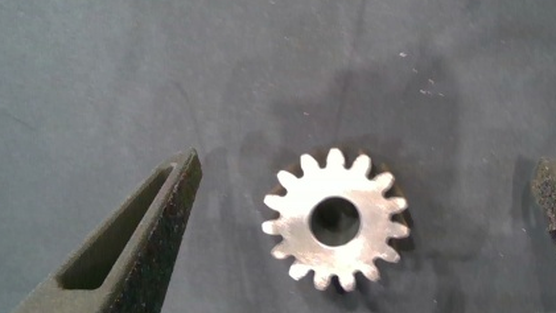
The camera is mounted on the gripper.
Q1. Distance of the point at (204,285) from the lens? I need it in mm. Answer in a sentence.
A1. The point at (204,285) is at a depth of 157 millimeters.

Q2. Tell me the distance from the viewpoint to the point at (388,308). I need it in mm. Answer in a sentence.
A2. The point at (388,308) sits 146 millimeters from the camera.

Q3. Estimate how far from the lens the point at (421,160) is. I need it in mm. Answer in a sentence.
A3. From the lens, the point at (421,160) is about 138 millimeters away.

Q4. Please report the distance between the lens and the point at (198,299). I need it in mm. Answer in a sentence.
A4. The range from the camera to the point at (198,299) is 158 millimeters.

